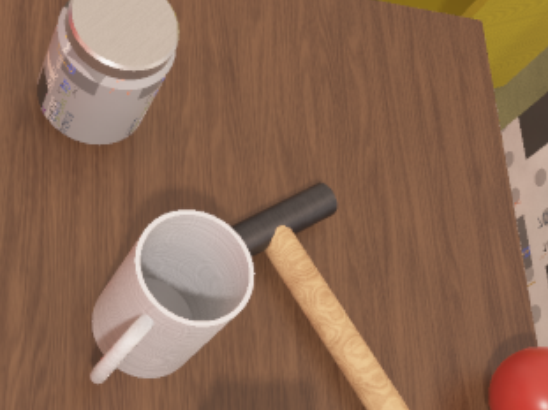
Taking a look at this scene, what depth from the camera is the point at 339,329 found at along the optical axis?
70.8cm

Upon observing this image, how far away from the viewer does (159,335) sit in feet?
1.948

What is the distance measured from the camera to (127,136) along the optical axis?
28.76 inches

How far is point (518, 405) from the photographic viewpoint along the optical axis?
710 millimetres

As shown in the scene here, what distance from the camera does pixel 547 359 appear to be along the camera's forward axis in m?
0.720

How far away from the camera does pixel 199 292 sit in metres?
0.672

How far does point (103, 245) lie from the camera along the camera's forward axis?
2.271ft
